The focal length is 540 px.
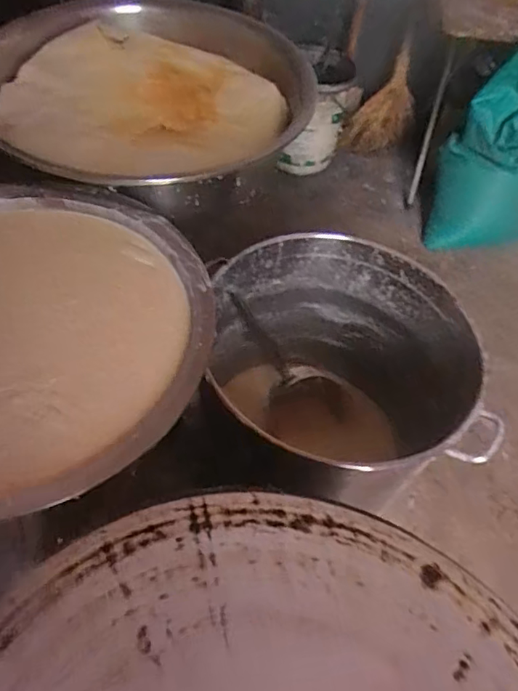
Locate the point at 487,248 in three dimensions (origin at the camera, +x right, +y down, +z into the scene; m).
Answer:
(0.756, -0.328, 1.866)

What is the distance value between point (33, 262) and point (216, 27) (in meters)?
0.769

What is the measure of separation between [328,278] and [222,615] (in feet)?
2.759

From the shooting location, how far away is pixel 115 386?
0.692 m

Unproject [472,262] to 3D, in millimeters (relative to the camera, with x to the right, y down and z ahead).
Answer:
(698, -278, 1837)

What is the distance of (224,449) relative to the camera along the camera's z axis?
1.419 metres

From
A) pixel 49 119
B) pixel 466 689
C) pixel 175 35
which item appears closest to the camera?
pixel 466 689

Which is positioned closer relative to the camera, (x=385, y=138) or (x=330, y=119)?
(x=330, y=119)

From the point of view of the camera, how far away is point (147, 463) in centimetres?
141.8

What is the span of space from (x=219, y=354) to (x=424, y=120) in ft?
4.369

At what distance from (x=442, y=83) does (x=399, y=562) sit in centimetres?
181.4

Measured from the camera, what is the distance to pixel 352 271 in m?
1.187

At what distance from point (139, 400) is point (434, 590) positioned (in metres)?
0.380

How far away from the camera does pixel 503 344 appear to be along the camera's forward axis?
1675mm

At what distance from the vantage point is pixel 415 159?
1988 mm

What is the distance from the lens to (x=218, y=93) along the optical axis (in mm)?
1141

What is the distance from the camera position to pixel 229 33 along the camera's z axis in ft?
4.040

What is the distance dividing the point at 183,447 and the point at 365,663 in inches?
38.68

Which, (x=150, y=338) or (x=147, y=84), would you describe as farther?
(x=147, y=84)

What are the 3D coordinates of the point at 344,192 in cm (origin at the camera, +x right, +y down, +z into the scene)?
(30.9, -56.3, 198.7)

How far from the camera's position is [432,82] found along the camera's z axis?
1.924 m

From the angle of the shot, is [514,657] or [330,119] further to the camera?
[330,119]

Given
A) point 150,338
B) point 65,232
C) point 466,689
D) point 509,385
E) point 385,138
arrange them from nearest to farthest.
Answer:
point 466,689 < point 150,338 < point 65,232 < point 509,385 < point 385,138
